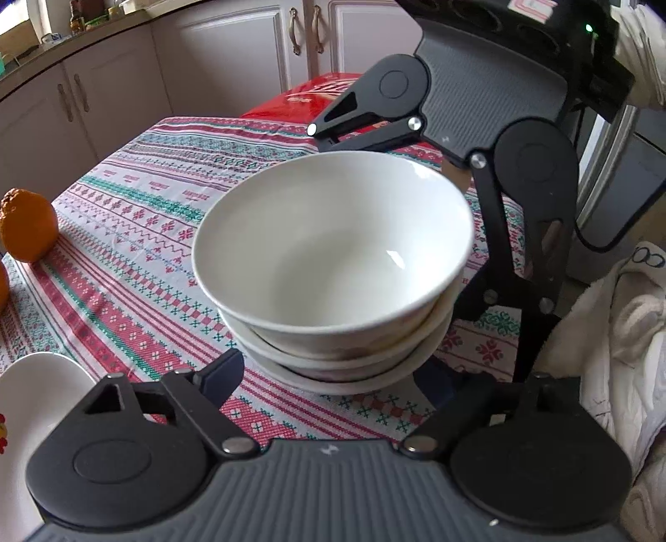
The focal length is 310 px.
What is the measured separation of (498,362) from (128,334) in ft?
0.830

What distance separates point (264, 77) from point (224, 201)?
0.856m

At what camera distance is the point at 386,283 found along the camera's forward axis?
0.150 metres

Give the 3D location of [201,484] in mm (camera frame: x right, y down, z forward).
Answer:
(-24, 38, 45)

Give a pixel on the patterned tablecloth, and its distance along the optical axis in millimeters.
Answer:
(137, 250), 244 millimeters

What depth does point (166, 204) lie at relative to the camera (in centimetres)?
28.5

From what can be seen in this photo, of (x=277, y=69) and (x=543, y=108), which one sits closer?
(x=543, y=108)

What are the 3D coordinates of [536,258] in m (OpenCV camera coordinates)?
(0.088, -0.009, 0.111)

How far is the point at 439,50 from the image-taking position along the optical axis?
0.118m

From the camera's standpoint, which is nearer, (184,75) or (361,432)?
(361,432)

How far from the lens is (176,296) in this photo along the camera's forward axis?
0.211 metres

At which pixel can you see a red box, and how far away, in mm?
(308, 100), 468 mm

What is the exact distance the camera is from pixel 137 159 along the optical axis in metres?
0.368

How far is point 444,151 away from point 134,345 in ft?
0.748

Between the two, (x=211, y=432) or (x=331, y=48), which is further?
(x=331, y=48)

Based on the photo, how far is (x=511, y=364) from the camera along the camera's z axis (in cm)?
16.5

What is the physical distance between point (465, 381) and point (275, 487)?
74mm

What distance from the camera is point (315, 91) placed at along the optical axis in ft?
1.653

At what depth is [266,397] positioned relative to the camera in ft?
0.536
